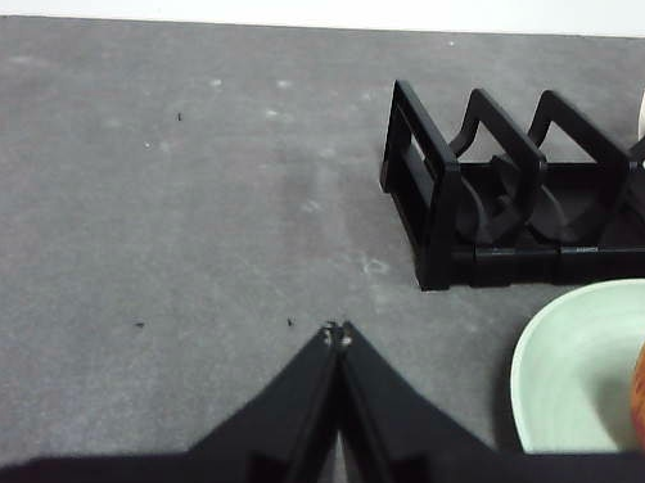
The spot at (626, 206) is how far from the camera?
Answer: Around 39.2 cm
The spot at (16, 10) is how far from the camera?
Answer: Around 66.9 cm
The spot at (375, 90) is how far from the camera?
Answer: Around 56.0 cm
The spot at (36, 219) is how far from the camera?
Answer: Around 35.1 cm
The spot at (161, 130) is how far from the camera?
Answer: Around 45.6 cm
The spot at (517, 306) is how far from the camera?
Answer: Around 31.7 cm
